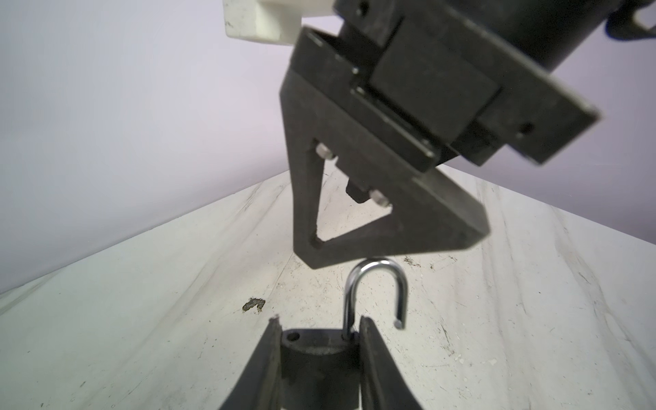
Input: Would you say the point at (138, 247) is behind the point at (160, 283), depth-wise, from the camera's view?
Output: Yes
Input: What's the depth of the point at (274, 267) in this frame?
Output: Estimated at 15.1 inches.
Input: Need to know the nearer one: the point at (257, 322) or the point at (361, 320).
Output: The point at (361, 320) is nearer the lens.
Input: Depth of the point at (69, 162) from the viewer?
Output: About 14.4 inches.
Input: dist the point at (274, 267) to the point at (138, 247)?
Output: Roughly 10.3 inches in a straight line.
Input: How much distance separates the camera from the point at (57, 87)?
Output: Approximately 12.8 inches.
